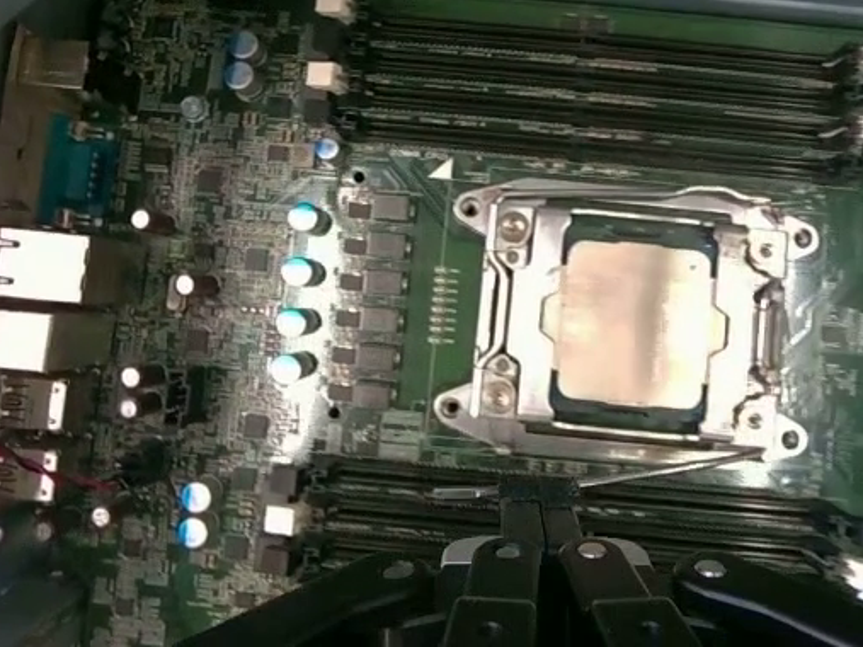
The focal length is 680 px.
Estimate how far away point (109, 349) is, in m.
0.19
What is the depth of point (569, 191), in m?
0.19
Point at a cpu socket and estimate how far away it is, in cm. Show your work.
Location: (632, 324)
Edge pixels: (479, 313), (783, 331)
Span in the image = sqrt((783 - 479)^2 + (331 - 313)^2) = 305 px
Actual span: about 8.4 cm
Distance from the camera = focal length * actual span / span in the image = 680 * 8.4 / 305 = 18.7 cm
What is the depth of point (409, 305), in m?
0.19
